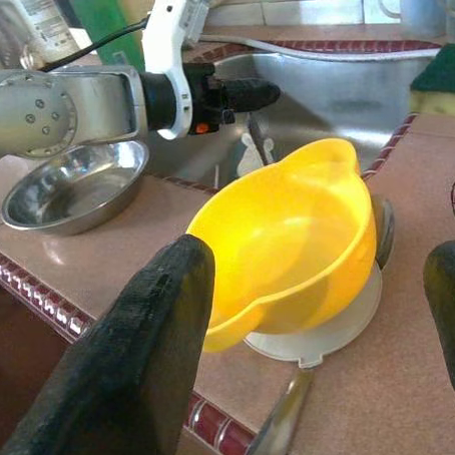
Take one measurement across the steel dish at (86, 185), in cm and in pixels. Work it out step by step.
True span ≈ 13.7 cm
Endpoints: (8, 225), (148, 155)
Apparent span = √((148 − 8)² + (225 − 155)²) = 157 px
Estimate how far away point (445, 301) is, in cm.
8.9
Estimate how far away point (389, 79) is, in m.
0.539
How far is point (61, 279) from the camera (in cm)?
33.0
